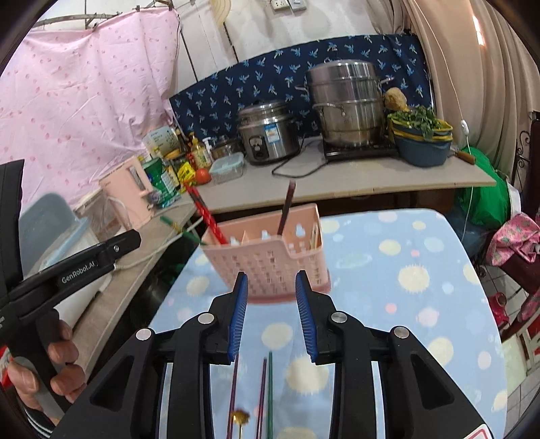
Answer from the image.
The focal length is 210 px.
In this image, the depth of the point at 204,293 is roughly 16.8 inches.
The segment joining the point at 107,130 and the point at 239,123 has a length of 24.2 inches.
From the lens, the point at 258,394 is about 9.0 inches away.
